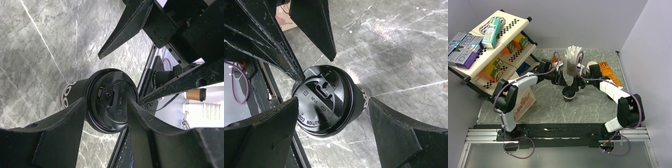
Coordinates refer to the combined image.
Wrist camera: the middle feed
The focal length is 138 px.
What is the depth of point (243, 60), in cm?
48.1
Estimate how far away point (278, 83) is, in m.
0.395
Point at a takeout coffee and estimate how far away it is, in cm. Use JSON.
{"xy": [325, 101], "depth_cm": 15.9}
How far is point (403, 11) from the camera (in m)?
0.234
